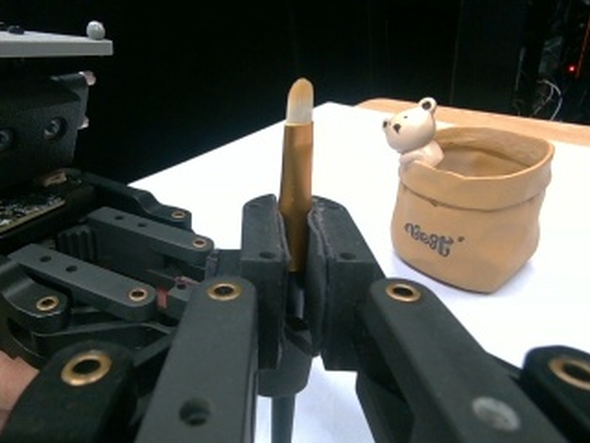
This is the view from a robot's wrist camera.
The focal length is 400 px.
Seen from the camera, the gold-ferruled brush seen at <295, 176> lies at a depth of 9.4 centimetres.
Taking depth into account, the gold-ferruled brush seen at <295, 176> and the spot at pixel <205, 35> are 103.2 centimetres apart.
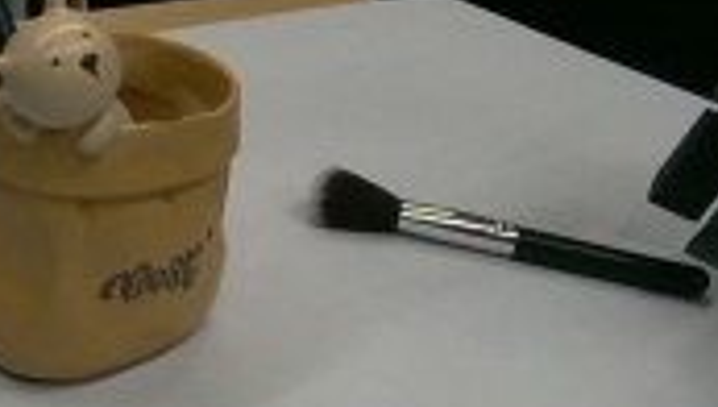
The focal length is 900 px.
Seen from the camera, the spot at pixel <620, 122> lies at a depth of 52.2 centimetres.
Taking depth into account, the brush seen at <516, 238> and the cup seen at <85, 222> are 18.6 centimetres apart.
